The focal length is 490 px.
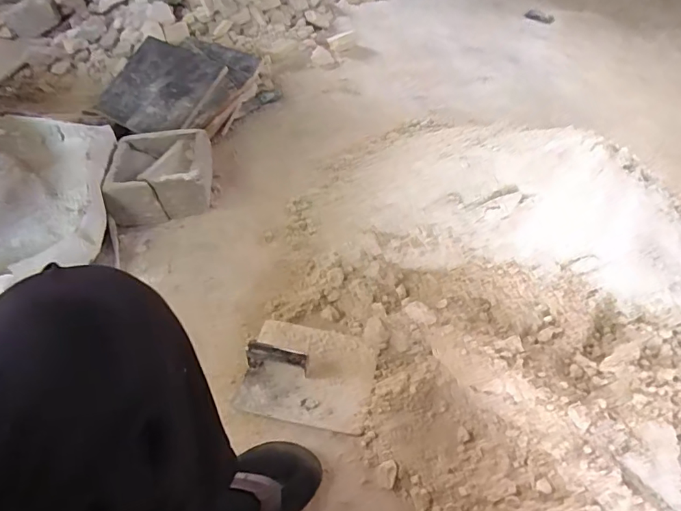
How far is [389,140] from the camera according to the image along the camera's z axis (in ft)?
3.891

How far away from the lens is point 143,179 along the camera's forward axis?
0.933m

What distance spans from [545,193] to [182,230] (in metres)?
0.687

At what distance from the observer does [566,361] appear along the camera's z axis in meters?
0.769

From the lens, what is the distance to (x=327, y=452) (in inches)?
28.30

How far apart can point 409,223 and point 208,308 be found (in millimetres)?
399

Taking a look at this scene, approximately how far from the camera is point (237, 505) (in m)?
0.600

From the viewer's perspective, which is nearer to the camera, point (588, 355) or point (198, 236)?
point (588, 355)

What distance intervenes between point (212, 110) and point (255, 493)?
82.4cm

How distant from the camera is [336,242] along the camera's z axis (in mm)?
928

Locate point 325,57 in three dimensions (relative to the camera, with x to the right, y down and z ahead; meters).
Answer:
(-0.046, -0.593, 1.464)

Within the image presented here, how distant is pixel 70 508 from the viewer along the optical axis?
316mm

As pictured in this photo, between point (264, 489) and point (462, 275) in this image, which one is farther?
point (462, 275)

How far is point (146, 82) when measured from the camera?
112.0 cm

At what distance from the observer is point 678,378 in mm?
737

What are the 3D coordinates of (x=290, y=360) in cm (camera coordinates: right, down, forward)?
(-7.8, 16.2, 75.3)

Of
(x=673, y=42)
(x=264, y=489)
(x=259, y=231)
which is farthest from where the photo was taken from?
(x=673, y=42)

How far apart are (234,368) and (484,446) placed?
15.84 inches

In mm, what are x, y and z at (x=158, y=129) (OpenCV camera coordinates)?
(-404, -280, 1082)

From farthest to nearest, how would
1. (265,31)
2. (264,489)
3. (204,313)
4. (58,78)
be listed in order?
(265,31), (58,78), (204,313), (264,489)

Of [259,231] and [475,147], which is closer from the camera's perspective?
[475,147]

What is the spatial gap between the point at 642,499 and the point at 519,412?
16.9 centimetres

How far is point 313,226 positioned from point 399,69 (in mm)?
708
